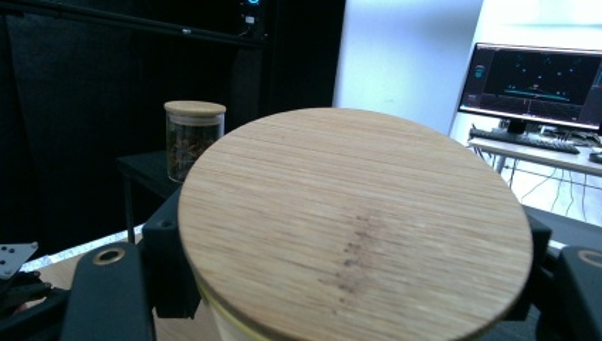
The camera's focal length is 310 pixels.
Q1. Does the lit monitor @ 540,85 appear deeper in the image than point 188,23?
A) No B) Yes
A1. B) Yes

